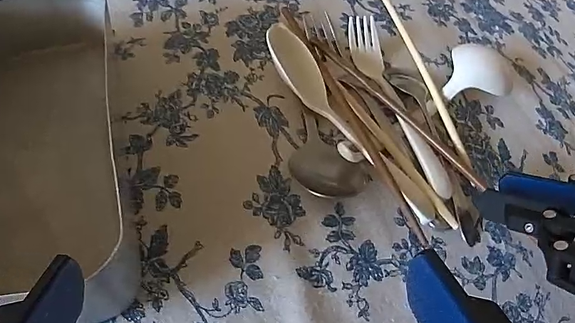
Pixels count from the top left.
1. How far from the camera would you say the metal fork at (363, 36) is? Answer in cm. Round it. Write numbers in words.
thirty-three centimetres
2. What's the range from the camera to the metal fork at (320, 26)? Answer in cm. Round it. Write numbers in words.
thirty-three centimetres
